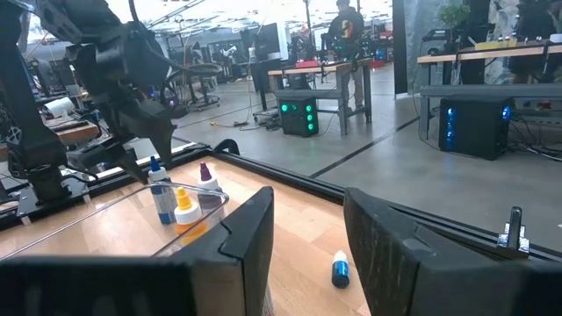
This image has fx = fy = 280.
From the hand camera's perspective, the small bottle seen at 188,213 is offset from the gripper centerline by 0.114 m down.
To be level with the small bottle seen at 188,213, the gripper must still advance 0.175 m.
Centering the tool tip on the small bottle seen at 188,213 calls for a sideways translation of 0.113 m to the left.
